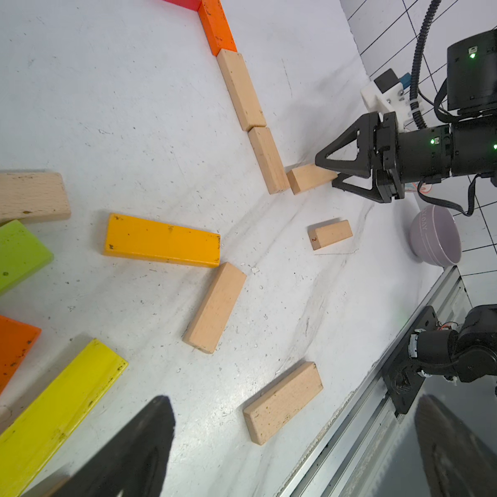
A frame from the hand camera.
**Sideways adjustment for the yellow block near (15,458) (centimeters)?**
15.0 to the left

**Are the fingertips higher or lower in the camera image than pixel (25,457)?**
Higher.

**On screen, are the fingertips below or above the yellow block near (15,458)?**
Above.

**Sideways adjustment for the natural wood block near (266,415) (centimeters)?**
1.9 to the left

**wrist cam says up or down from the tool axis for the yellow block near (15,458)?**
down

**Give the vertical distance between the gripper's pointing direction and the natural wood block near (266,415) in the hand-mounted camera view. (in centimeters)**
15.3 down

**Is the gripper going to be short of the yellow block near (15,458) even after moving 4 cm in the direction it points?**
No.

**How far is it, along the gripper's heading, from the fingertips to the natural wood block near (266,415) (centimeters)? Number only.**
10.1

